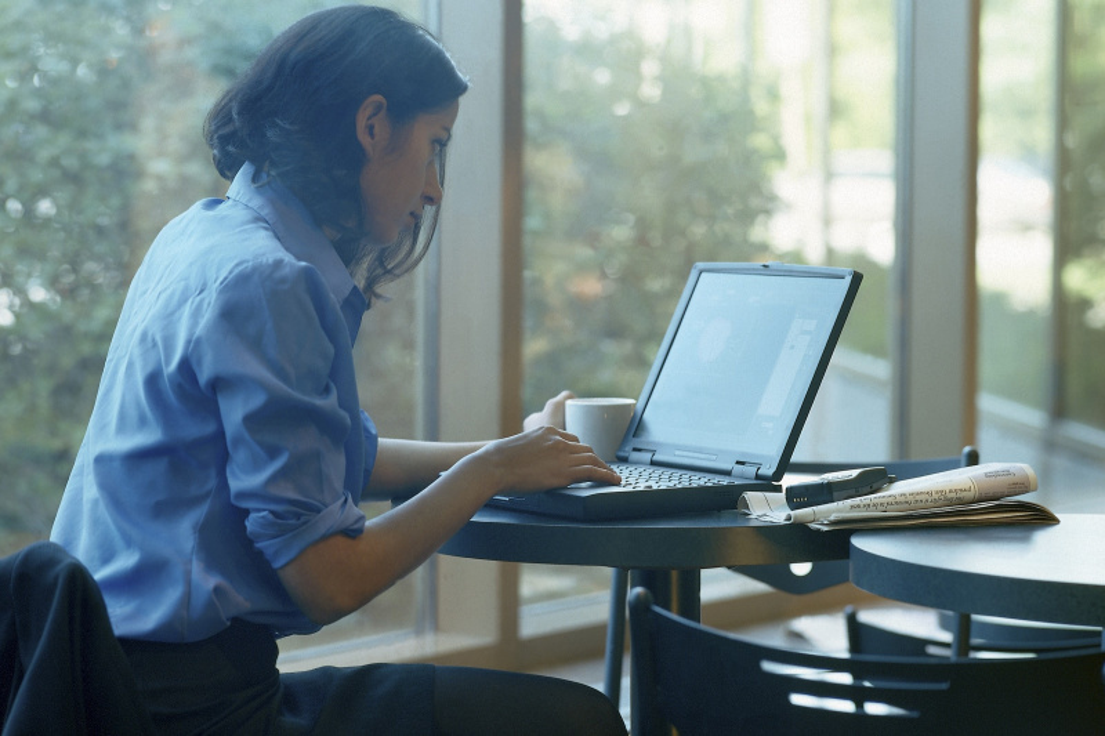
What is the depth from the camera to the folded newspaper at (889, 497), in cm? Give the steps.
Edge pixels: (737, 505), (1036, 483)
True size parallel to the image plane ≈ 31.1 cm
Size in pixels = √((1036 - 737)² + (505 - 483)²) = 300 px
Focal length ≈ 2800 px
Distance = focal length × true size / size in pixels = 2800 × 31.1 / 300 = 290.3 cm
